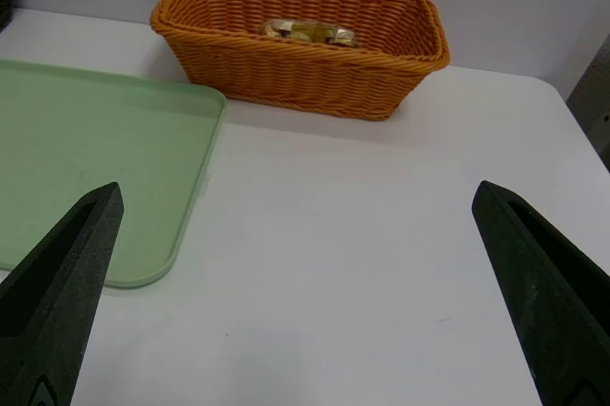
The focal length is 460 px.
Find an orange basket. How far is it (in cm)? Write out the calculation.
Pixel: (342, 81)
Edges: (150, 23), (447, 62)
Apparent size = √((447 − 150)² + (62 − 23)²) = 300 px
Actual size ≈ 28.2 cm
Distance from the camera = focal length × actual size / apparent size = 460 × 28.2 / 300 = 43.2 cm
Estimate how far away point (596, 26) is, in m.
0.551
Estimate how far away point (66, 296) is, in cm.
8.3
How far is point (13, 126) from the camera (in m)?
0.442
